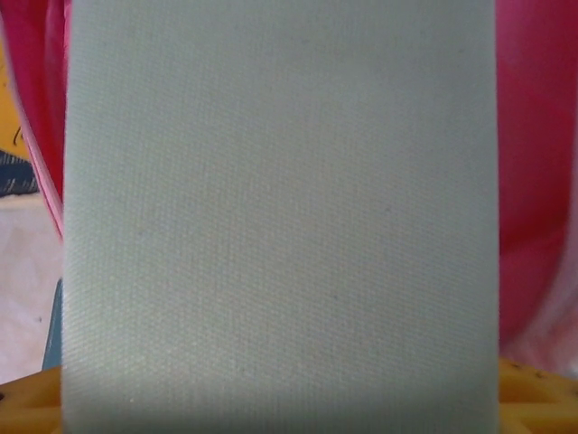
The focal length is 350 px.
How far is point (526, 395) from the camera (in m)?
0.066
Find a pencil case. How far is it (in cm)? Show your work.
Location: (281, 218)
Endpoints: (65, 216), (498, 216)
Size in the image = 498 − 65 = 433 px
Actual size ≈ 7.0 cm
Depth = focal length × actual size ÷ size in the image = 350 × 7.0 ÷ 433 = 5.7 cm
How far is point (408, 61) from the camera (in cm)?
6.0
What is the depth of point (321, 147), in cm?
5.8
